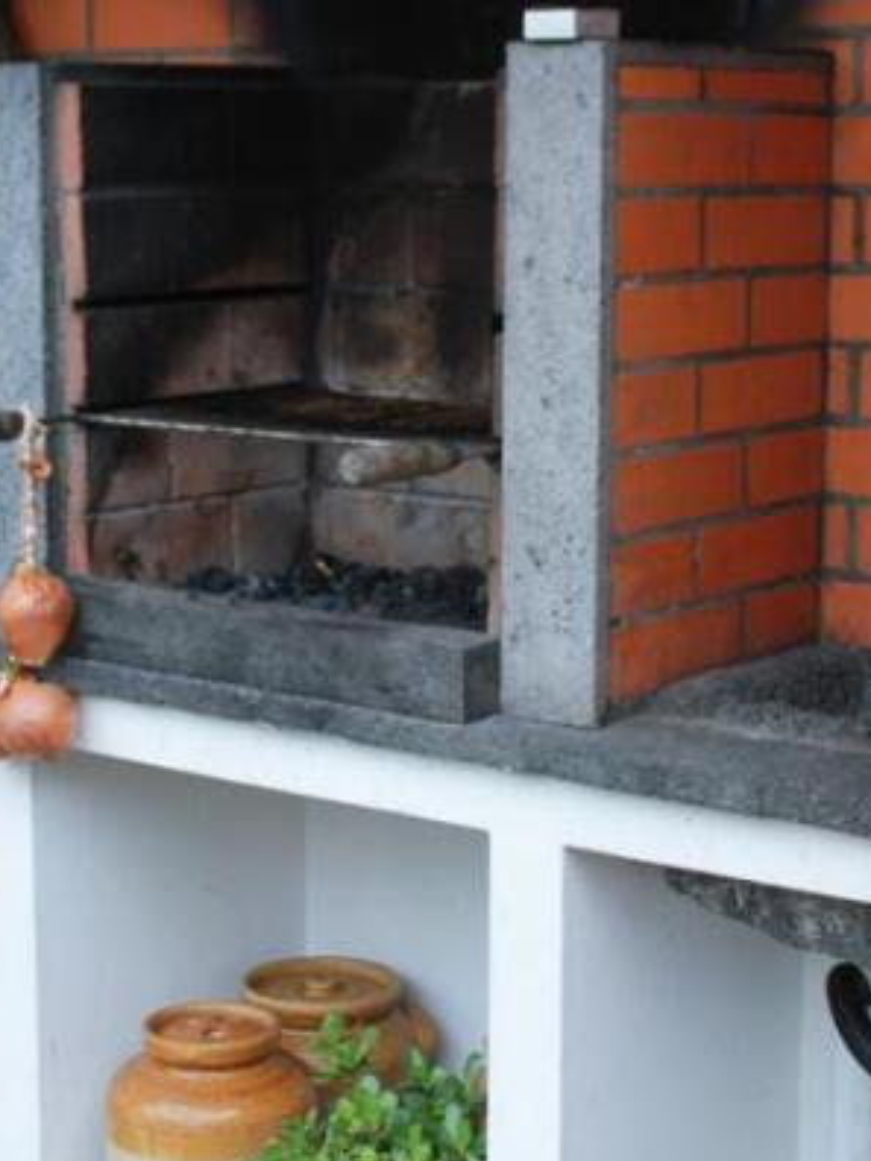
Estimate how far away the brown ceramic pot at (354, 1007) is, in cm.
368.4
